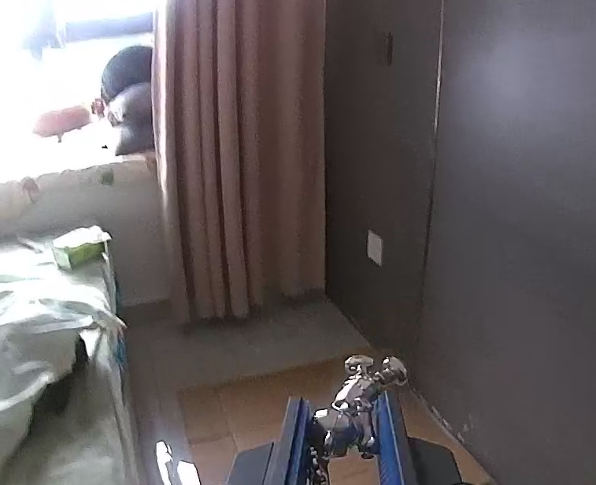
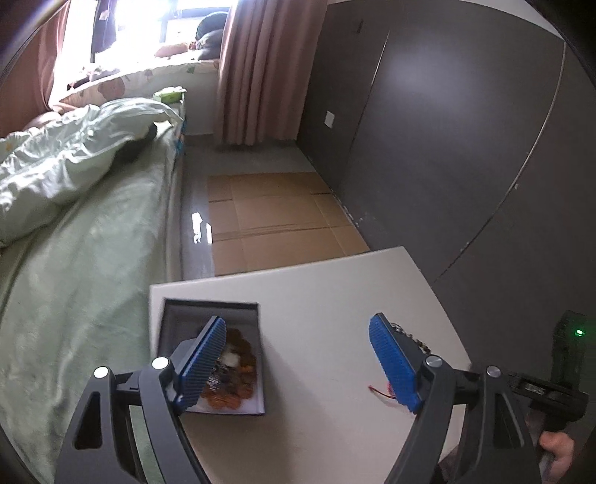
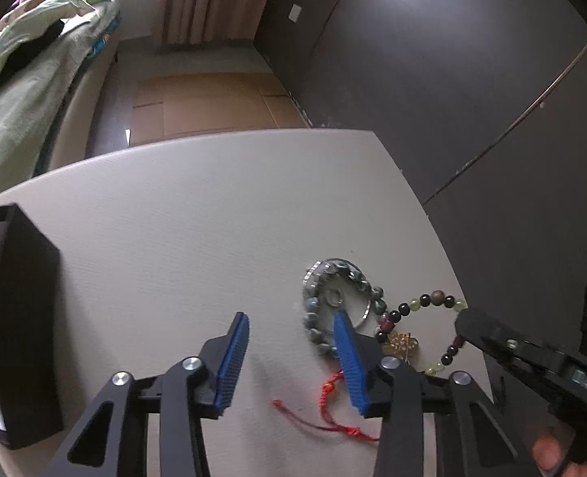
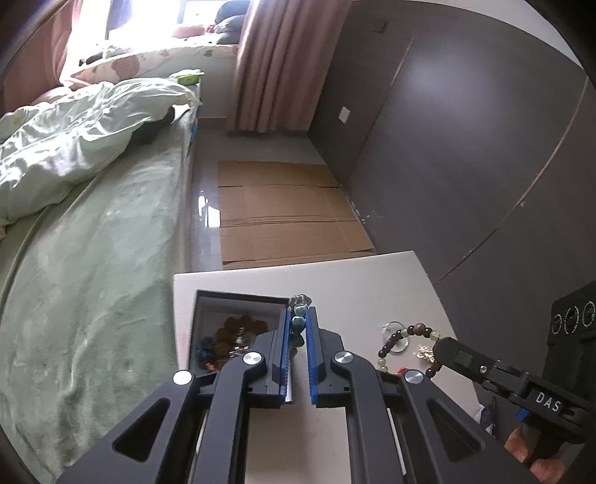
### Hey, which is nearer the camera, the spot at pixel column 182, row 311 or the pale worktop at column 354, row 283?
spot at pixel column 182, row 311

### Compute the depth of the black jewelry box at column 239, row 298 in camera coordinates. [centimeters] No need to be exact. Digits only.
24

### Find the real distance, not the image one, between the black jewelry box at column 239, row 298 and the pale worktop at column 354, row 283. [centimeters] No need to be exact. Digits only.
19

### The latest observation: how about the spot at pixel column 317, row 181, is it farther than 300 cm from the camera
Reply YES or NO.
NO

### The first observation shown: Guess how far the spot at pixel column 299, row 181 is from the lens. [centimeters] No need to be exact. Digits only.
174

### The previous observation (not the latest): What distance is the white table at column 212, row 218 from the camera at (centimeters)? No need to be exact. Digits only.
15

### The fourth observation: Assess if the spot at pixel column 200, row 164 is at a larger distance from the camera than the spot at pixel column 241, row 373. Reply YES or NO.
YES

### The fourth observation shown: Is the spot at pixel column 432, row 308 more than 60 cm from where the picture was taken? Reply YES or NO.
NO

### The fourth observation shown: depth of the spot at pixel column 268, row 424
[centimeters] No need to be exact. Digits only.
21

